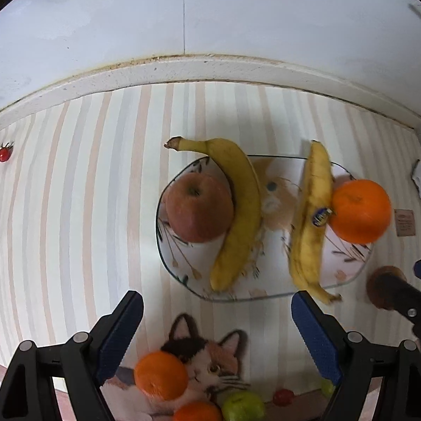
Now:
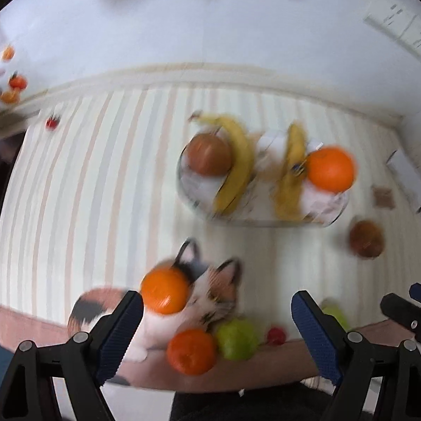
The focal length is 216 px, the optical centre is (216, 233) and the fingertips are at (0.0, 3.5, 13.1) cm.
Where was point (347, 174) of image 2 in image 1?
[383, 218]
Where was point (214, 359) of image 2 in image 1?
out of view
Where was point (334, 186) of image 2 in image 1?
[367, 235]
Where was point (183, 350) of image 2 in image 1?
out of view
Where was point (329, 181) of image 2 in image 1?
[362, 230]
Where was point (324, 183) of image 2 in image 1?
[355, 233]
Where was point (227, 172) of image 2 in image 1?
[225, 230]
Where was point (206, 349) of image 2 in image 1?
out of view
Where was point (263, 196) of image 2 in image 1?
[273, 251]
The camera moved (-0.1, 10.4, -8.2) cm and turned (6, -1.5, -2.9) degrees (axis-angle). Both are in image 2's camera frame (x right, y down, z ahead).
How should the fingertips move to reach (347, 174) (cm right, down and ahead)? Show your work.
In image 1: (383, 218)
Lens distortion: too large to triangulate
Estimated depth ≈ 26.5 cm
Right of the camera ≈ 19.1 cm
Down from the camera ≈ -8.7 cm
Offset = (right, down, depth) − fingertips = (19.1, -8.7, 26.5) − (0.0, 3.5, 13.1) = (19.1, -12.2, 13.4) cm
If I closed now, would that point be between the fingertips? no
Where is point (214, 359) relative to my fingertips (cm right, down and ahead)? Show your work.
In image 1: out of view, so can't triangulate
Estimated depth ≈ 24.1 cm
Right of the camera ≈ -0.2 cm
Down from the camera ≈ 16.0 cm
Offset = (right, down, depth) − fingertips = (-0.2, 16.0, 24.1) − (0.0, 3.5, 13.1) = (-0.2, 12.5, 11.0) cm
If I closed now, would that point be between the fingertips? no
